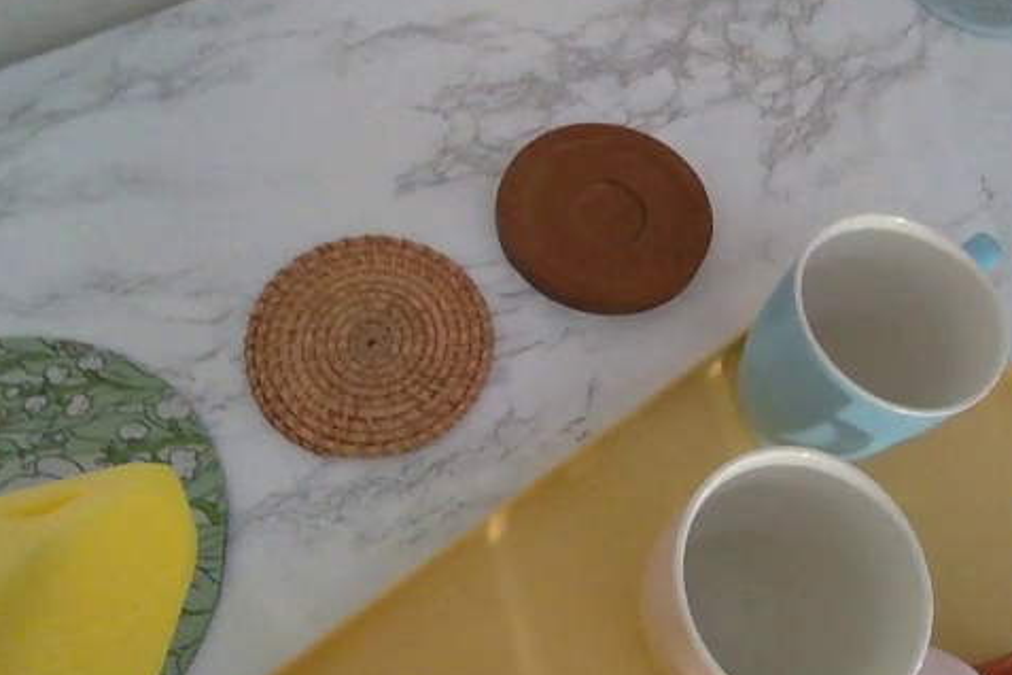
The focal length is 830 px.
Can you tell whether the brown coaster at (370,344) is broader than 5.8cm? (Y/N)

Y

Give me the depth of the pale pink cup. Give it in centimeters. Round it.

approx. 33cm

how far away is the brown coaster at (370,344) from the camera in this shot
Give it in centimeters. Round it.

approx. 37cm

